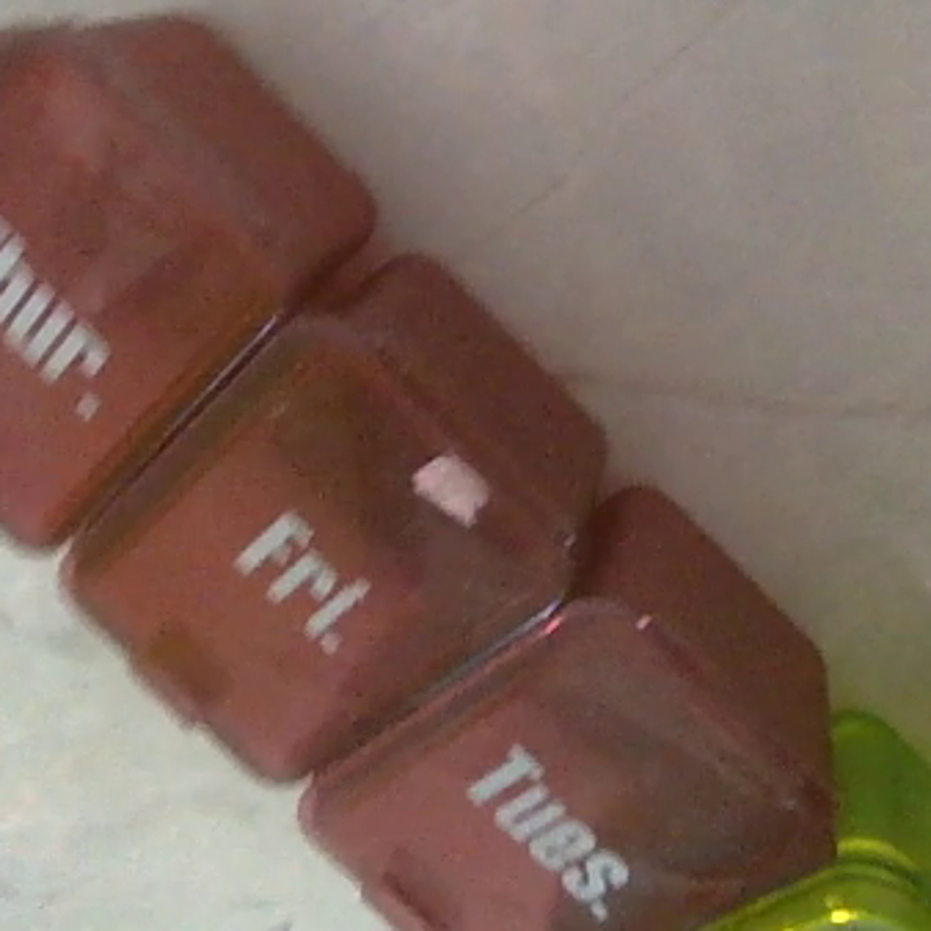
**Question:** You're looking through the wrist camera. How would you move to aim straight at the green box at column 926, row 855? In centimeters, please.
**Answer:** 3.6 right, then 0.6 down

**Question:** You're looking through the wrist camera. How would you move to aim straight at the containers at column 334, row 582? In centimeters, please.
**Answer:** 1.2 left, then 1.7 up

